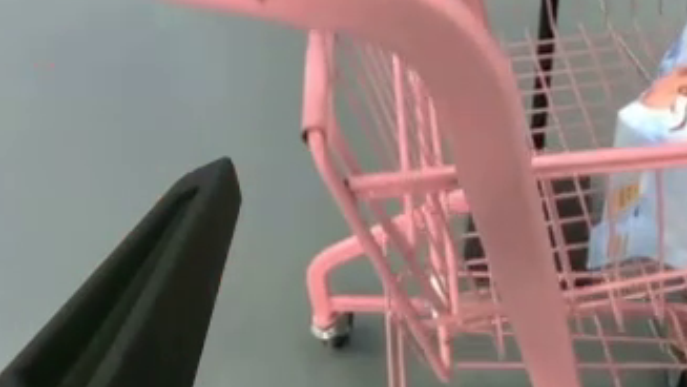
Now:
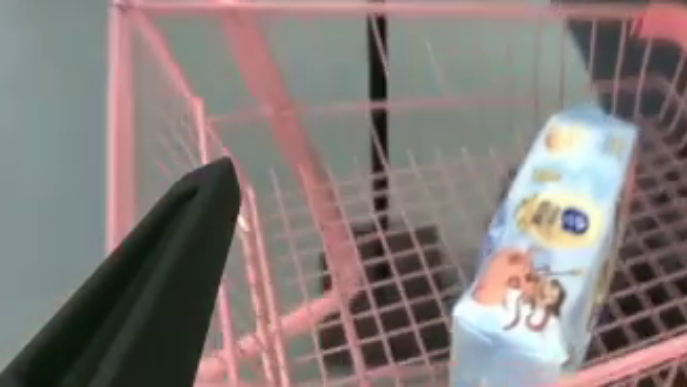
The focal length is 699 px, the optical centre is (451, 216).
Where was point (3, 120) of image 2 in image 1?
[206, 35]
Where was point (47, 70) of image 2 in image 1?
out of view
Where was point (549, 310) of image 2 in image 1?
out of view
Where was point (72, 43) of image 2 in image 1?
out of view
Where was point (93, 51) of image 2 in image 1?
out of view
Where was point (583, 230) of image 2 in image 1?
out of view
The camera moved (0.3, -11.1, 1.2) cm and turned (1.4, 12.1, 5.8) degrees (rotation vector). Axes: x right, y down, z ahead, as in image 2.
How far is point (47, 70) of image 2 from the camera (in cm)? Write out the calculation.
In image 1: out of view, so can't triangulate
Depth ≈ 165.0 cm
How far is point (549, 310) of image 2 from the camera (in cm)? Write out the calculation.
In image 1: out of view, so can't triangulate
Depth ≈ 40.2 cm
